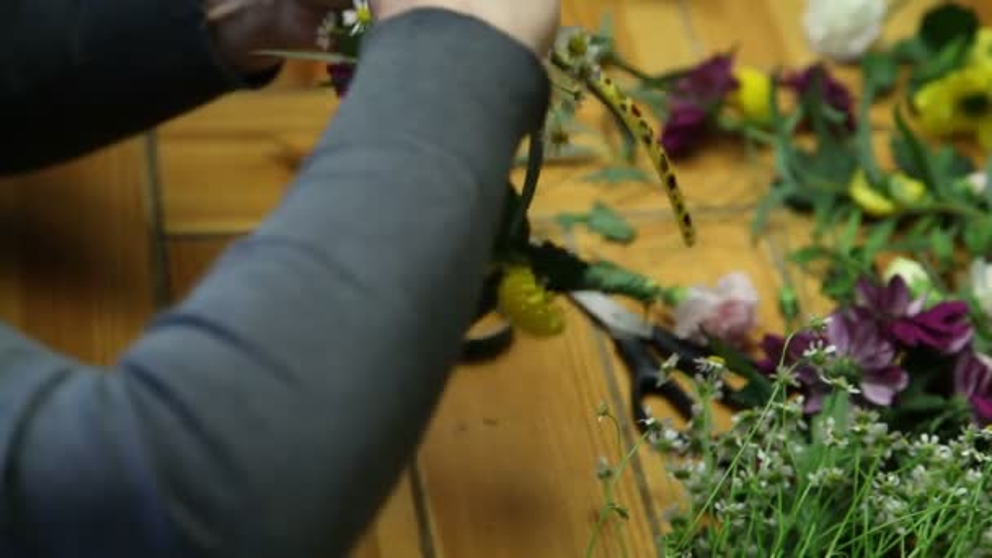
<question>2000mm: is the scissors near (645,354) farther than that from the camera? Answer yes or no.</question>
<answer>No.</answer>
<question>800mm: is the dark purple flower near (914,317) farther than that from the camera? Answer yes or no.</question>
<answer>Yes.</answer>
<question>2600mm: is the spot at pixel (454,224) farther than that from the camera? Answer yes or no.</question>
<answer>No.</answer>
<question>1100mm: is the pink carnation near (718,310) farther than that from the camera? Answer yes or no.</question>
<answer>Yes.</answer>
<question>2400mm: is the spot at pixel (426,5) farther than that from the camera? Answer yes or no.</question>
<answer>No.</answer>
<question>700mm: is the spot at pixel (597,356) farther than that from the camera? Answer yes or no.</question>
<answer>Yes.</answer>
